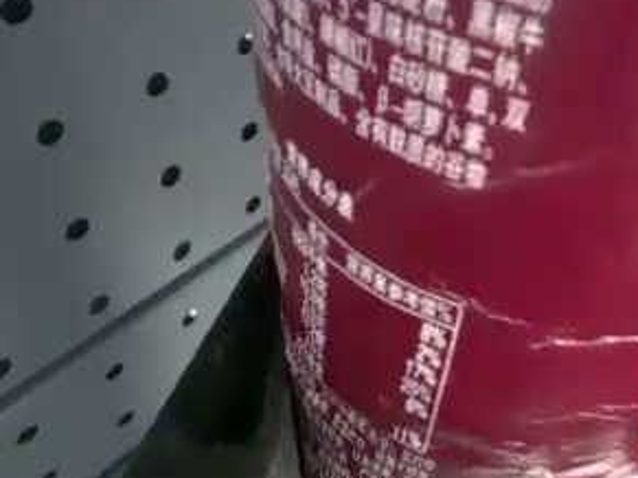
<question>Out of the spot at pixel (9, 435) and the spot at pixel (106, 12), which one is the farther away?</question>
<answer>the spot at pixel (9, 435)</answer>
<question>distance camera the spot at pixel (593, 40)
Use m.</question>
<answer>roughly 0.041 m</answer>
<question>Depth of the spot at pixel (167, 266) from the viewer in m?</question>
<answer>roughly 0.191 m</answer>
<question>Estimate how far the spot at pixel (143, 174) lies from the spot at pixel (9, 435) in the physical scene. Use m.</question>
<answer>roughly 0.069 m</answer>
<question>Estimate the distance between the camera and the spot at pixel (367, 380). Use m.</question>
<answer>roughly 0.070 m</answer>
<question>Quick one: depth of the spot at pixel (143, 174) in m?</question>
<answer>roughly 0.167 m</answer>
